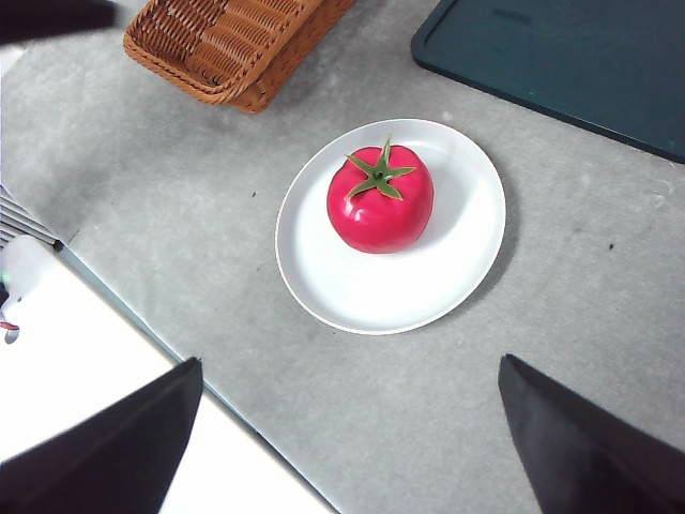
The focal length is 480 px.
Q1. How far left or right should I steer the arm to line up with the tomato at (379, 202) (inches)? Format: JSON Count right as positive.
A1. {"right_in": 0.8}

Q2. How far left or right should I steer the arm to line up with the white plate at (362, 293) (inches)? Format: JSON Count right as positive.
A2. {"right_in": 0.3}

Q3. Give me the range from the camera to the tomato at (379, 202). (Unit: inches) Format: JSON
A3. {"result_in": 13.2}

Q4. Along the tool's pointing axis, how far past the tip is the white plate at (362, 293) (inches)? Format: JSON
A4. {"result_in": 9.3}

